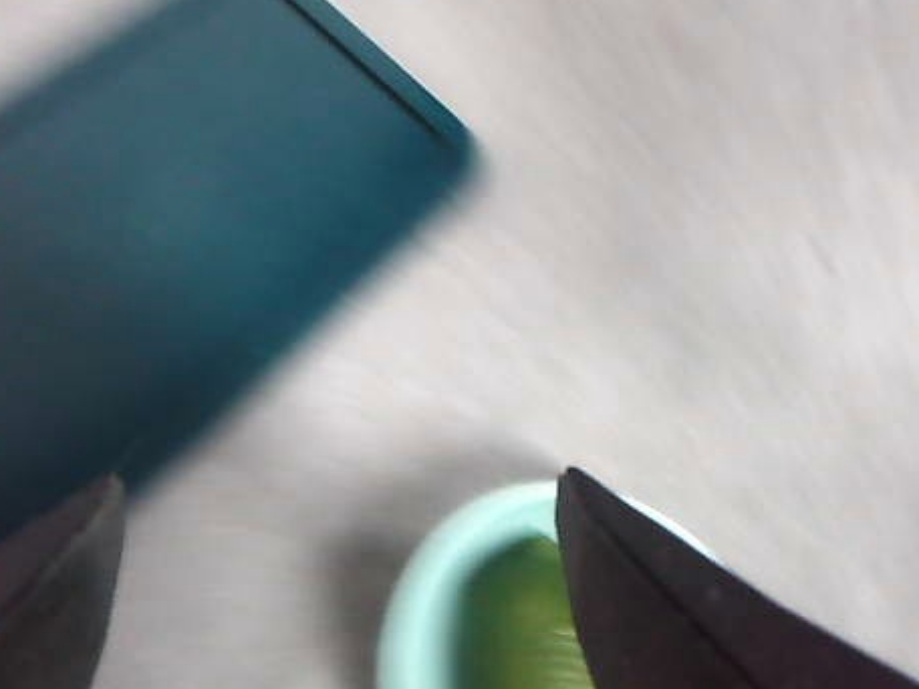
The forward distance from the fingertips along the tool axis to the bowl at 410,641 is 14.9 centimetres.
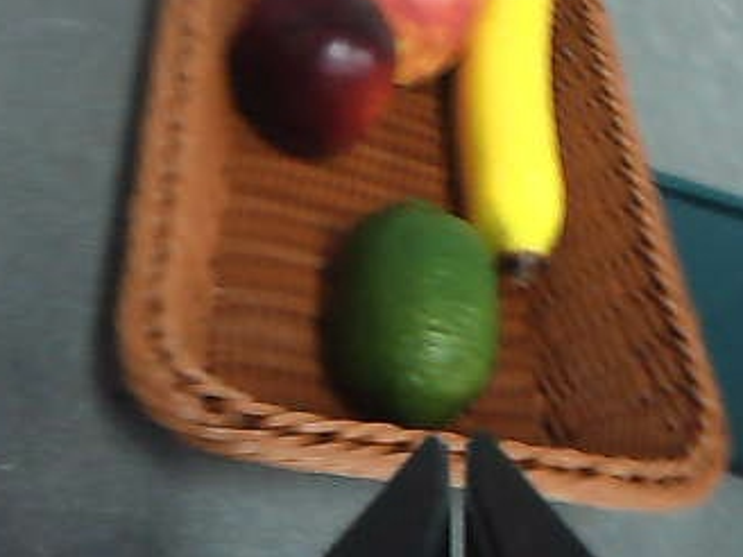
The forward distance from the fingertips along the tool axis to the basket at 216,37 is 26.6 centimetres.
